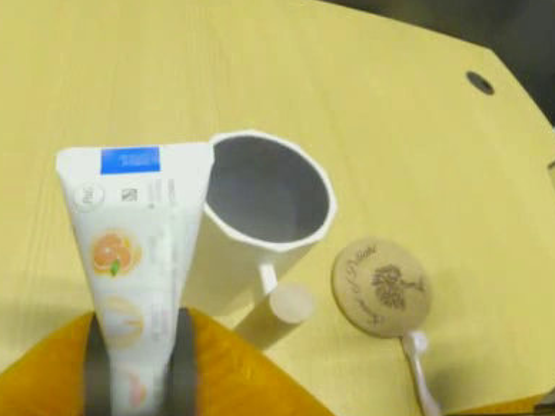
| depth offset the spot at pixel x=489, y=180 relative to the spot at pixel x=65, y=26 | 0.106 meters. |
| spatial distance the spot at pixel x=489, y=180 to the spot at pixel x=467, y=383 | 0.299 meters. |
| line length the spot at pixel x=65, y=26 to the spot at pixel x=461, y=329 | 0.564 meters. |
| the spot at pixel x=398, y=167 camera range | 0.501 meters. |
| the spot at pixel x=459, y=383 observed depth | 0.364 meters. |
